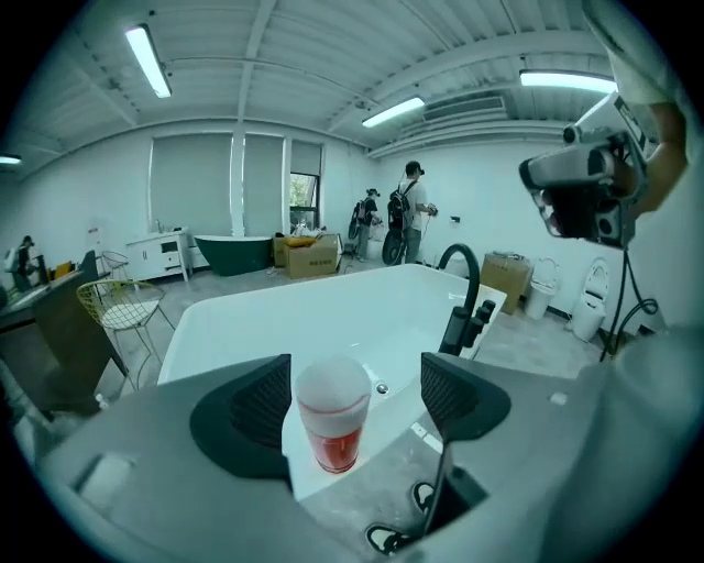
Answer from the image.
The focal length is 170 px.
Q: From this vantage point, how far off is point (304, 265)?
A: I'd estimate 229.0 centimetres.
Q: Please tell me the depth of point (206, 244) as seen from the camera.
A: The camera is 185.5 centimetres from point (206, 244).
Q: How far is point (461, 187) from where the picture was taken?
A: Maybe 243.3 centimetres.
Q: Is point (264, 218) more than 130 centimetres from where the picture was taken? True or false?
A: true
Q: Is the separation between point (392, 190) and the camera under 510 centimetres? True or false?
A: true
